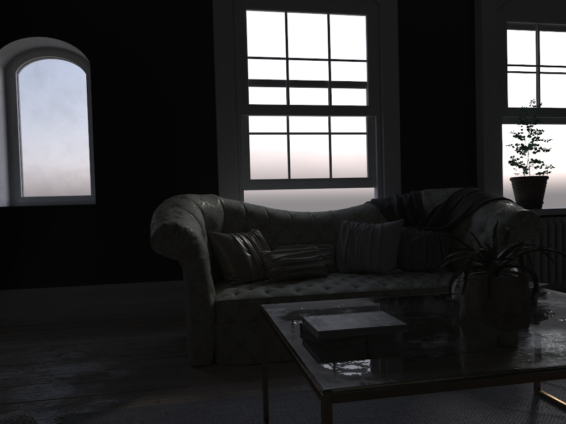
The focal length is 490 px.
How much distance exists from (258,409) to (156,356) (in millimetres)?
1215

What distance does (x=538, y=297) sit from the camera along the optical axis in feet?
7.38

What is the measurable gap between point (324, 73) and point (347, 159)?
34.7 inches

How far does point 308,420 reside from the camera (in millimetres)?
2302

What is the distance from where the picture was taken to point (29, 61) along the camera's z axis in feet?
15.5

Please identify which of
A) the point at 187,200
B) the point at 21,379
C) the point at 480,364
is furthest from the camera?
the point at 187,200

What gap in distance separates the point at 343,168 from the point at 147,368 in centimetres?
278

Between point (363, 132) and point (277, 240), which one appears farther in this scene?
point (363, 132)

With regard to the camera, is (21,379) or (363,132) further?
(363,132)

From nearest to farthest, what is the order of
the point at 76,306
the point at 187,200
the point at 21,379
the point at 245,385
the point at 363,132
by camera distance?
the point at 245,385
the point at 21,379
the point at 187,200
the point at 76,306
the point at 363,132

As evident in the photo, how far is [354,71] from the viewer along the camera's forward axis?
4.91 m

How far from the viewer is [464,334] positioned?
167cm

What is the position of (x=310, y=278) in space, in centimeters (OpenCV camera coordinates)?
(21, 44, 377)

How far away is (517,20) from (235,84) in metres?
3.10

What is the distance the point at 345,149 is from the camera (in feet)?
16.3

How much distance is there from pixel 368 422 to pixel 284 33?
12.3 ft

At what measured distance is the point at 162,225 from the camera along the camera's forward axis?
3.07m

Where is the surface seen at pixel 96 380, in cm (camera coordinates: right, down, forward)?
(-113, 96, 296)

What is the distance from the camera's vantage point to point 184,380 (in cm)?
290

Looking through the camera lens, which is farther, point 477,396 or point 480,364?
point 477,396

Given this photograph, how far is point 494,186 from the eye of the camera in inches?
204

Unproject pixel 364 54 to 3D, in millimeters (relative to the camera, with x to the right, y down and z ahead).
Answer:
(819, -1685, 4926)

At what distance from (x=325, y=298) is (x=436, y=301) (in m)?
1.15
